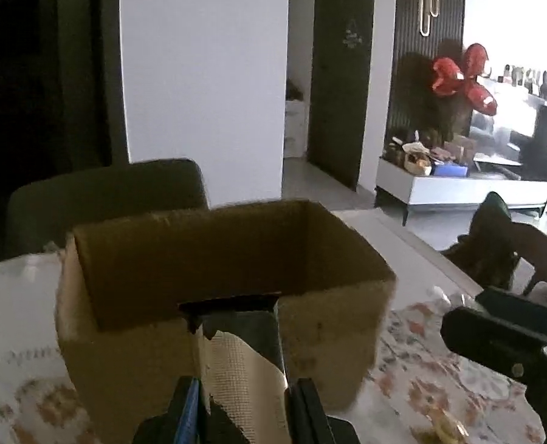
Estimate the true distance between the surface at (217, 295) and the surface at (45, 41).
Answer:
1355 mm
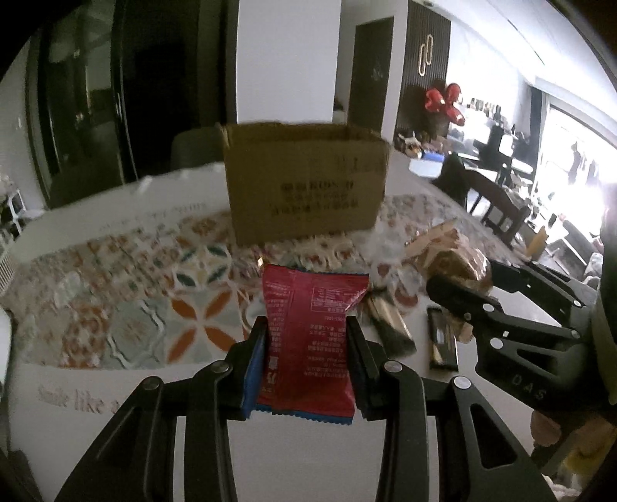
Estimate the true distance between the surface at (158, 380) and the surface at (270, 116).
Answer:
1448 mm
